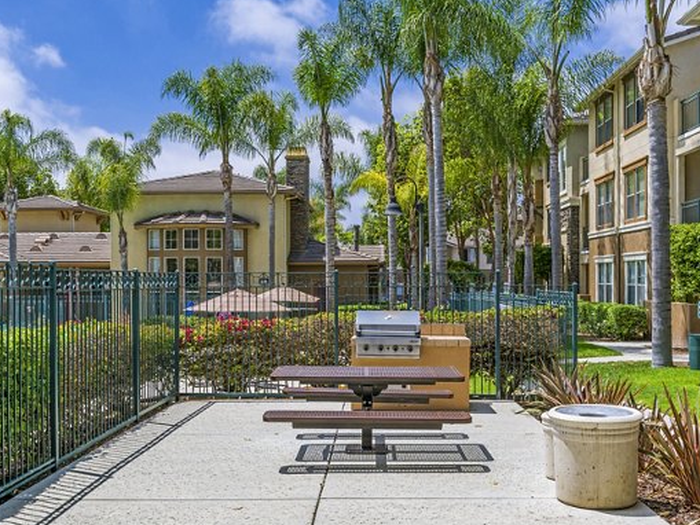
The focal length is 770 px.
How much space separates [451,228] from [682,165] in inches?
1223

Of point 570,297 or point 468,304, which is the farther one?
point 468,304

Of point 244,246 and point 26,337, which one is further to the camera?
point 244,246

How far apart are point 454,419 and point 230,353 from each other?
19.7ft

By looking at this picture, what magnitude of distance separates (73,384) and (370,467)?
10.8 ft

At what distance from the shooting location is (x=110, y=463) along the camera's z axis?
8079mm

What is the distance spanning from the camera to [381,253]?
174 feet

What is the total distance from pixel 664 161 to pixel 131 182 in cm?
3013

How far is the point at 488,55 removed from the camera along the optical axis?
27324 mm

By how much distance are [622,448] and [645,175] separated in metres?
22.8

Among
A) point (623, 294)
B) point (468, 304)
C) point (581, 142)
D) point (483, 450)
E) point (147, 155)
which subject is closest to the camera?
point (483, 450)

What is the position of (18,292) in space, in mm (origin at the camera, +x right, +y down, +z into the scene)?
(-2960, 264, 6873)

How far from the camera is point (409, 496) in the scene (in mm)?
6794

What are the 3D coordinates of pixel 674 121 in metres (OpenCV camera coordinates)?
(10.80, -4.69, 25.50)

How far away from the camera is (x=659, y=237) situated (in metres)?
17.3

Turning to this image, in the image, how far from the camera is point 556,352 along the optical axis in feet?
41.5

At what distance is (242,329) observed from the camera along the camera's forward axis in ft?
43.6

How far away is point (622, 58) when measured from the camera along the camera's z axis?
28823 millimetres

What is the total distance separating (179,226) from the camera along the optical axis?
40439mm

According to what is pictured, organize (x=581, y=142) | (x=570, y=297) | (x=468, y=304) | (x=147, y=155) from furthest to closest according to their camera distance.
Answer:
(x=147, y=155) > (x=581, y=142) > (x=468, y=304) > (x=570, y=297)

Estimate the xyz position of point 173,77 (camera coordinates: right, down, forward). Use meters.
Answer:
(-8.62, -9.06, 37.68)

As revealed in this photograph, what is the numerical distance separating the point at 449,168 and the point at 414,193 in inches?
90.2

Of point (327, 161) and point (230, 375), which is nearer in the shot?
point (230, 375)
